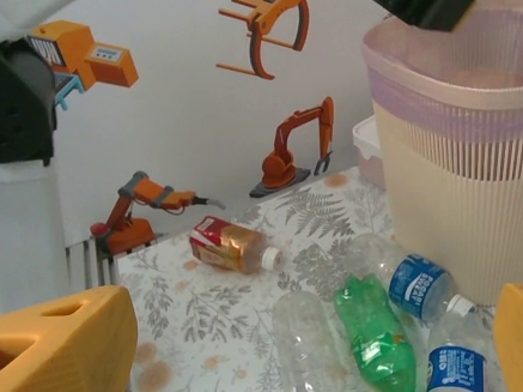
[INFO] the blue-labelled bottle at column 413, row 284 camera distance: 53.4 cm
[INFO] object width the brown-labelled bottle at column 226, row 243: 6.1 cm
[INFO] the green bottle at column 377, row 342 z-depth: 48.4 cm
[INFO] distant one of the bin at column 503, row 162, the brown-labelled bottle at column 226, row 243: the brown-labelled bottle
